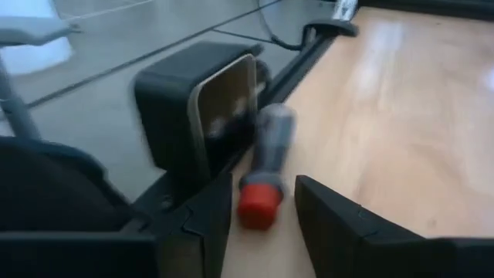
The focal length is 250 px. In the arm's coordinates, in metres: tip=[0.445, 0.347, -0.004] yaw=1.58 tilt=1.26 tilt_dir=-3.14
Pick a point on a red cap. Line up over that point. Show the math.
Red cap: at (257, 205)
Going straight down, the gripper lands at: (269, 183)
Gap right in the image ≈ -0.006 m
Gap up in the image ≈ -0.017 m
Image right, in the arm's axes = (cos(yaw), sin(yaw)) = (cos(1.58), sin(1.58)) = (-0.009, 1.000)
Image up, in the arm's axes = (-sin(yaw), cos(yaw)) = (-1.000, -0.009)
Move = gap right × image right + gap up × image up = -0.006 × (-0.009, 1.000) + (-0.017) × (-1.000, -0.009) = (0.017, -0.006) m
New position = tip + move = (0.445, 0.347) + (0.017, -0.006) = (0.462, 0.341) m
Distance to move = √(0.017² + (-0.006)²) = 0.018 m
Lined up before moving (within 0.02 m)? 0.018 < 0.02, so yes
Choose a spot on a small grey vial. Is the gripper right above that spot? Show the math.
Small grey vial: at (265, 154)
Going straight down, the gripper lands at: (269, 183)
Gap right in the image ≈ -0.002 m
Gap up in the image ≈ 0.008 m
Image right, in the arm's axes = (cos(yaw), sin(yaw)) = (cos(1.58), sin(1.58)) = (-0.009, 1.000)
Image up, in the arm's axes = (-sin(yaw), cos(yaw)) = (-1.000, -0.009)
Move = gap right × image right + gap up × image up = -0.002 × (-0.009, 1.000) + 0.008 × (-1.000, -0.009) = (-0.008, -0.002) m
New position = tip + move = (0.445, 0.347) + (-0.008, -0.002) = (0.437, 0.345) m
Distance to move = √((-0.008)² + (-0.002)²) = 0.008 m
Lined up (within 0.02 m)? 0.008 < 0.02, so yes
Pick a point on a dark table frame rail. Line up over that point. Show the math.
Dark table frame rail: at (309, 46)
Going straight down, the gripper lands at: (269, 183)
Gap right in the image ≈ 0.057 m
Gap up in the image ≈ 0.190 m
Image right, in the arm's axes = (cos(yaw), sin(yaw)) = (cos(1.58), sin(1.58)) = (-0.009, 1.000)
Image up, in the arm's axes = (-sin(yaw), cos(yaw)) = (-1.000, -0.009)
Move = gap right × image right + gap up × image up = 0.057 × (-0.009, 1.000) + 0.190 × (-1.000, -0.009) = (-0.191, 0.055) m
New position = tip + move = (0.445, 0.347) + (-0.191, 0.055) = (0.254, 0.402) m
Distance to move = √((-0.191)² + 0.055²) = 0.199 m
Lined up before moving (within 0.02 m)? 0.199 ≥ 0.02, so no
